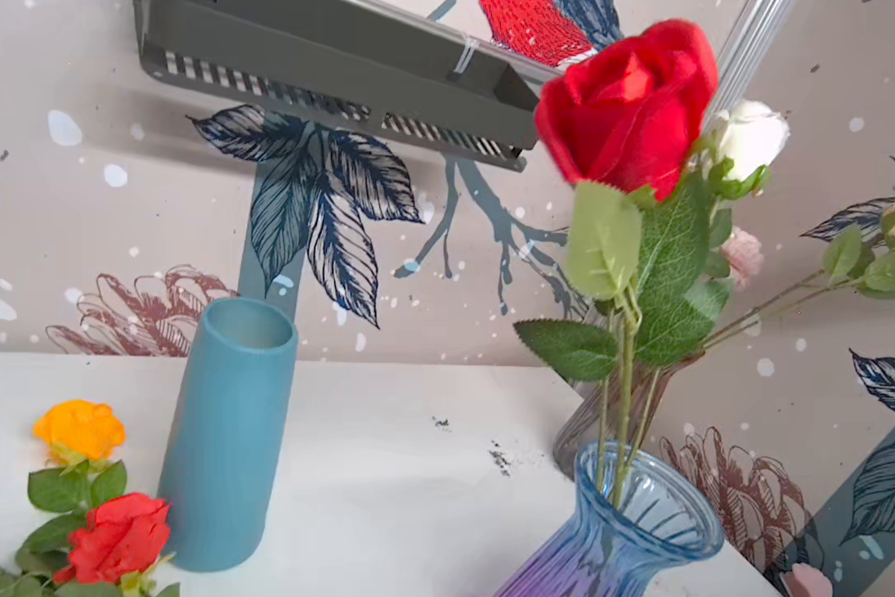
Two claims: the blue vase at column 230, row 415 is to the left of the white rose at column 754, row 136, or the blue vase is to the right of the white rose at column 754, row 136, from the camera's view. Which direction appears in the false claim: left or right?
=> right
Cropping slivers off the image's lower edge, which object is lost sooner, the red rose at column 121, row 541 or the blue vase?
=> the red rose
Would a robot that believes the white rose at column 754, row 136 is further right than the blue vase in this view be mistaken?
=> no
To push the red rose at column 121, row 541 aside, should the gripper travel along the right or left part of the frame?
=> left
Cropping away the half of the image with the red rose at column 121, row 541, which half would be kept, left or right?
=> right
